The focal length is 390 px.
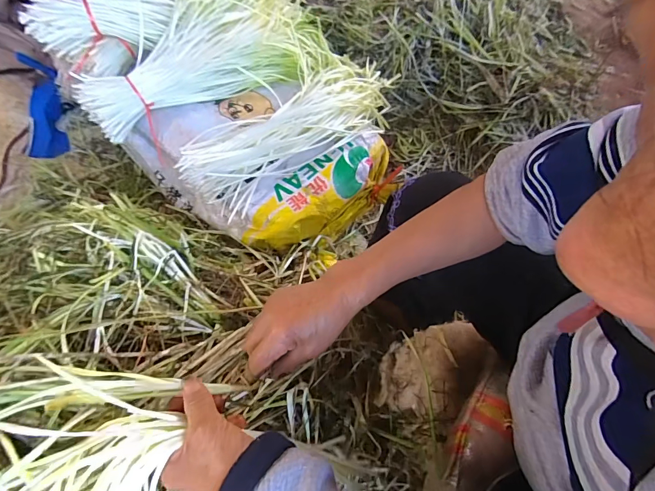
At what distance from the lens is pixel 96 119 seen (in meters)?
0.72

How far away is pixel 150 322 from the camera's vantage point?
0.51 metres

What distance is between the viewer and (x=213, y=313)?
0.53 meters

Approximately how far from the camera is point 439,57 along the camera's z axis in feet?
3.41

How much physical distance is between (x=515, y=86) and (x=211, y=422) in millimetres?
1061

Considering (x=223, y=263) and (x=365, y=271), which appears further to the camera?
(x=223, y=263)

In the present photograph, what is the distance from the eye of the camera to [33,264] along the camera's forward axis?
528 millimetres

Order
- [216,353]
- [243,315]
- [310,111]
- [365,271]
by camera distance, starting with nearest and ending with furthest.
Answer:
[365,271]
[216,353]
[243,315]
[310,111]

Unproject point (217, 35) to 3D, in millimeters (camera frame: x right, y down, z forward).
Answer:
(-218, -414, 762)

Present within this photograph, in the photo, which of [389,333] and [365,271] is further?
[389,333]

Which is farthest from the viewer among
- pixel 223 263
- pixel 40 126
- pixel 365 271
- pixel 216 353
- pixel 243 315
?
pixel 40 126

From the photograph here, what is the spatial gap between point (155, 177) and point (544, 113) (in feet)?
3.26

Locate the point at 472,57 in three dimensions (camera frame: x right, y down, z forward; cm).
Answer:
(38.2, -49.4, 101.7)

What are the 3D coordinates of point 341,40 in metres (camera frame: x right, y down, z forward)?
(0.038, -0.575, 1.087)

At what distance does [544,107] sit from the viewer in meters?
1.02

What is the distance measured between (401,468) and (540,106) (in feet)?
3.07

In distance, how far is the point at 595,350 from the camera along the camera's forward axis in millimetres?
319

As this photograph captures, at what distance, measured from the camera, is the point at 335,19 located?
1.08 meters

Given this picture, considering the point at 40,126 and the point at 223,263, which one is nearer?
the point at 223,263

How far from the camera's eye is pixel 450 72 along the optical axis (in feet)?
3.45

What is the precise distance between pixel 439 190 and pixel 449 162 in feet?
1.97

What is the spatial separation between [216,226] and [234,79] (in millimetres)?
303

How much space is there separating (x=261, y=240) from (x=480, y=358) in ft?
1.35
